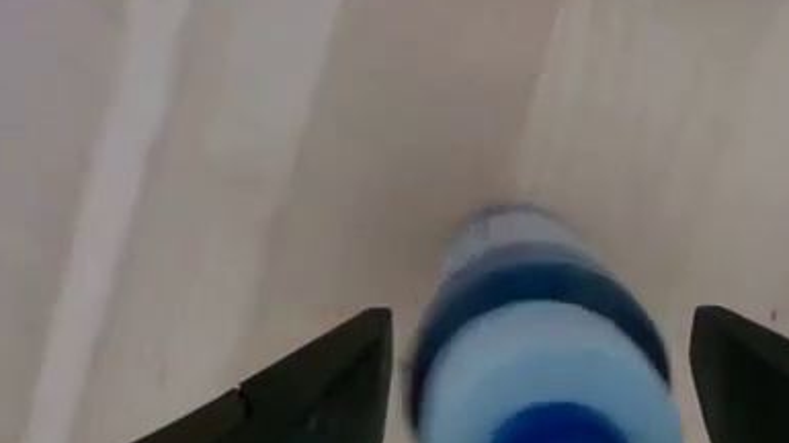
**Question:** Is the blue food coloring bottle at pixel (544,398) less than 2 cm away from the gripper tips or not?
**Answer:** No

